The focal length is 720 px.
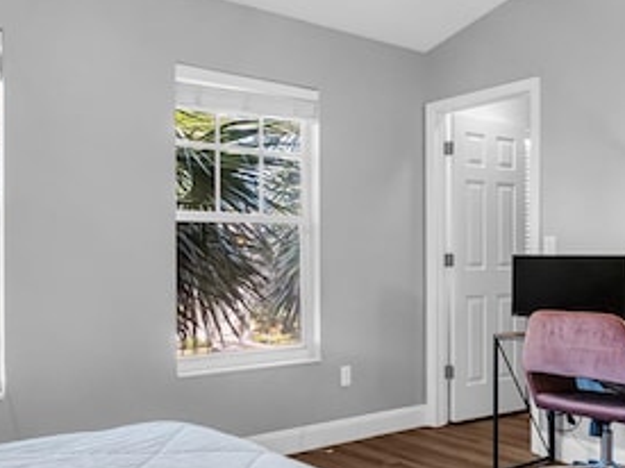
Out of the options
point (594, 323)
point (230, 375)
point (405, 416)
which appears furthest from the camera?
point (405, 416)

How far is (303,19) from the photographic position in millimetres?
4174

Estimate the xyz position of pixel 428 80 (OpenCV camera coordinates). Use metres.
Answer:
(0.76, -0.99, 4.74)

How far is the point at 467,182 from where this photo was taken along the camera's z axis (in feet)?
15.9

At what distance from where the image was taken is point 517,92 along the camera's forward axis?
13.7 ft

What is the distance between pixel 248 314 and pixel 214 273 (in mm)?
326

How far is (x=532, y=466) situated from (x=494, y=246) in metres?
1.69

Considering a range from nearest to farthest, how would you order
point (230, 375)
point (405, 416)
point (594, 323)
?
point (594, 323) → point (230, 375) → point (405, 416)

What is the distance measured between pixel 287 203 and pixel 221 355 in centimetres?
97

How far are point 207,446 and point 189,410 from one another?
193 centimetres

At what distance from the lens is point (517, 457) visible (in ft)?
13.0

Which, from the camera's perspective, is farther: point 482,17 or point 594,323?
point 482,17

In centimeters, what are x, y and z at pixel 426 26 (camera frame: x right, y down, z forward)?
(69, -126, 445)

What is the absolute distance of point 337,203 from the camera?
4.31m

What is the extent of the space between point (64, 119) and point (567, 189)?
8.50ft

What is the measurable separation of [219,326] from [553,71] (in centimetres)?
231

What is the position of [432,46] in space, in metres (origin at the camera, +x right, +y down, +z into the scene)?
(0.78, -1.20, 4.69)

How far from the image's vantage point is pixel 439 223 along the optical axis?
468 centimetres

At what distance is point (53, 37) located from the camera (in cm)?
330

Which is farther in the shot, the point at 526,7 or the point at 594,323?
the point at 526,7

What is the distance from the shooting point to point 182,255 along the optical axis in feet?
12.4

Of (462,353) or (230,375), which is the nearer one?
(230,375)
